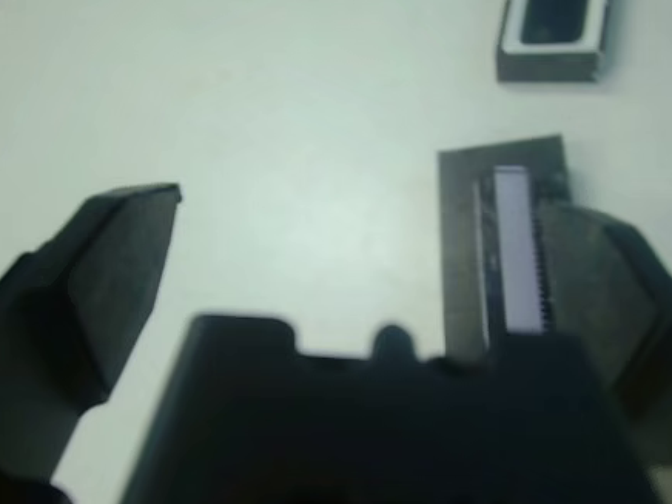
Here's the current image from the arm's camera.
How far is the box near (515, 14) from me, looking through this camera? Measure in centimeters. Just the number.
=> 22.9
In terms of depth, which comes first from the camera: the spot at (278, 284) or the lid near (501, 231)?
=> lid near (501, 231)
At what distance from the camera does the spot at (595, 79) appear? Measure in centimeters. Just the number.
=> 21.7
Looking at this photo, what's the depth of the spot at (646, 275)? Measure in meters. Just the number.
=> 0.075
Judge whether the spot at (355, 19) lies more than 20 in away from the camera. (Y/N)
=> N
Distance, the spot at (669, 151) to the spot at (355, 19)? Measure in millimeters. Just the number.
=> 202
